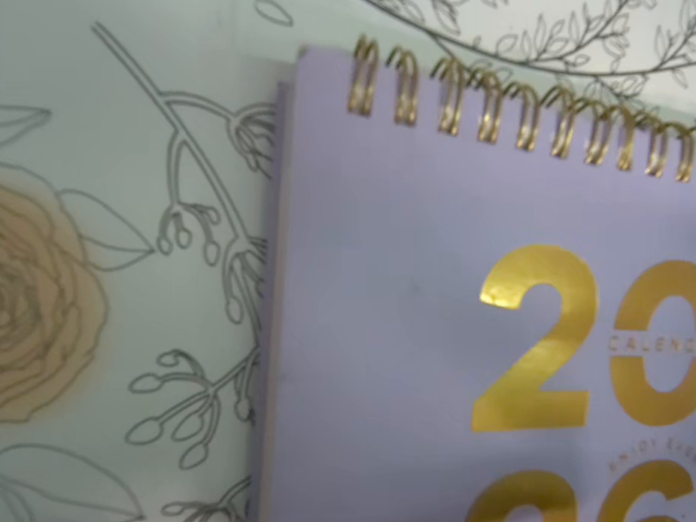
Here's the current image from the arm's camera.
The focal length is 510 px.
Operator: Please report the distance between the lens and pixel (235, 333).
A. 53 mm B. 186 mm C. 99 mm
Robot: C
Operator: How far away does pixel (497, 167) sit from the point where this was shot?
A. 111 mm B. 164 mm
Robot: A
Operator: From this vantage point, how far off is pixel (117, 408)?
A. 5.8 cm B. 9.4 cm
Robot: B
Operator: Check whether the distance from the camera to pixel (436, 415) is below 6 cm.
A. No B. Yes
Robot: A
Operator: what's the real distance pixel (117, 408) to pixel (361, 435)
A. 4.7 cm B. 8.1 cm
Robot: A
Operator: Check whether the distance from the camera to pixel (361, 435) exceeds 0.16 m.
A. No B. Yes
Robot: A
